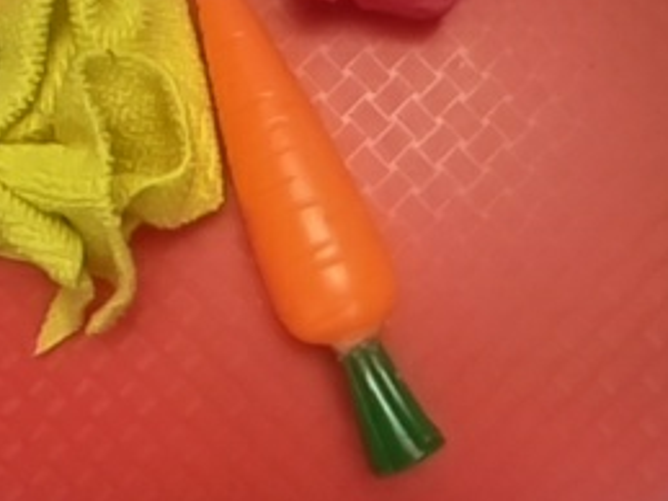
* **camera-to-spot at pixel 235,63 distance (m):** 0.196
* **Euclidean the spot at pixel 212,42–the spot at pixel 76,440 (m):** 0.102
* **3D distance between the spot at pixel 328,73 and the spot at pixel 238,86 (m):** 0.028
